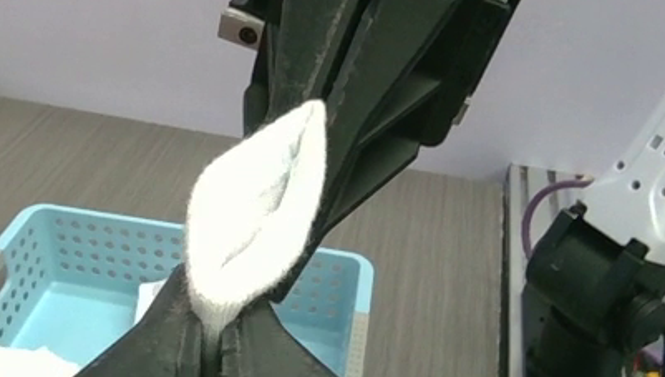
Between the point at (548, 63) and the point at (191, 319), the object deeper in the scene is the point at (548, 63).
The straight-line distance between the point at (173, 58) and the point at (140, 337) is 791 mm.
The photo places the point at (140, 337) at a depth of 99 mm.
